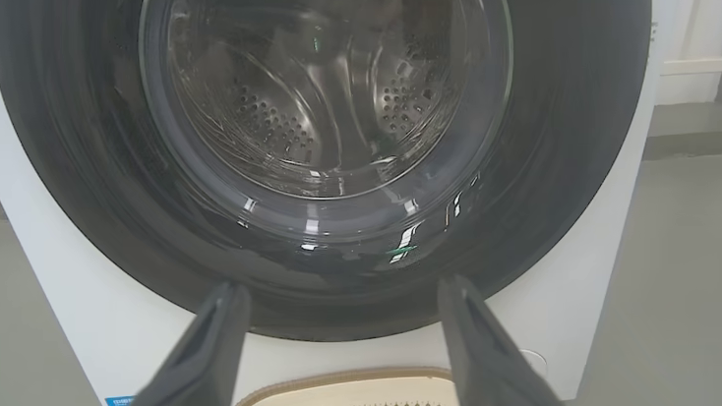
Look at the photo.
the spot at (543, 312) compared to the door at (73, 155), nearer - The door at (73, 155)
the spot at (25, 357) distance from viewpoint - 74 cm
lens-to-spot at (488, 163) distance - 44 cm
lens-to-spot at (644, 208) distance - 105 cm
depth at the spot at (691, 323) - 74 cm
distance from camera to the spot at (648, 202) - 108 cm
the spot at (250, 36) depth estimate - 41 cm
